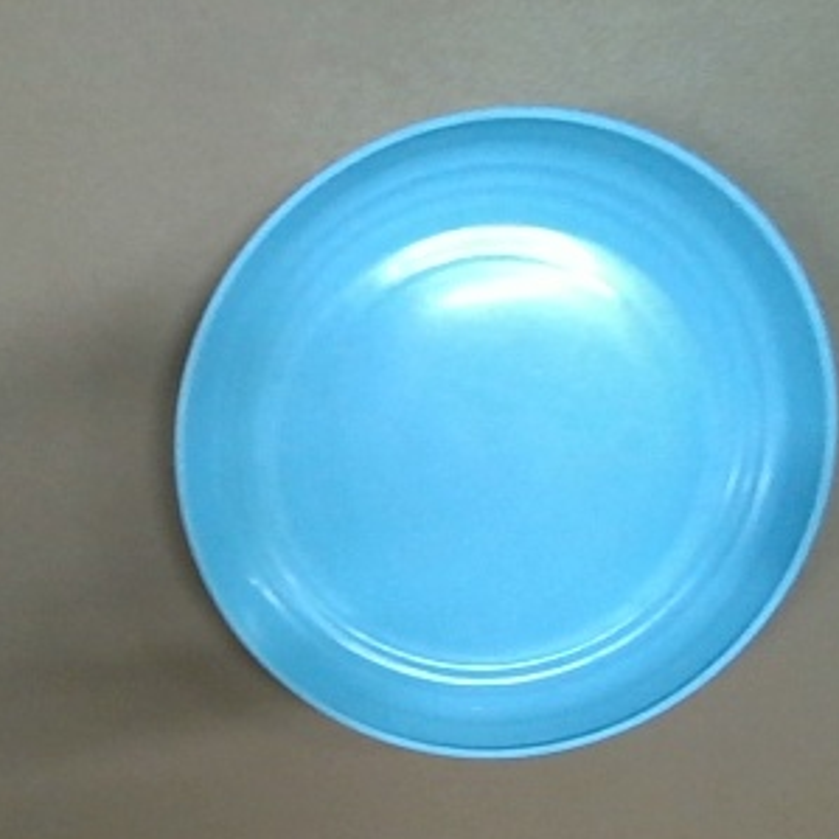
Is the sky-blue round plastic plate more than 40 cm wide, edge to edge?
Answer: No.
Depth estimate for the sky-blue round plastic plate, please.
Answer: In this image, the depth of the sky-blue round plastic plate is roughly 34.4 cm.
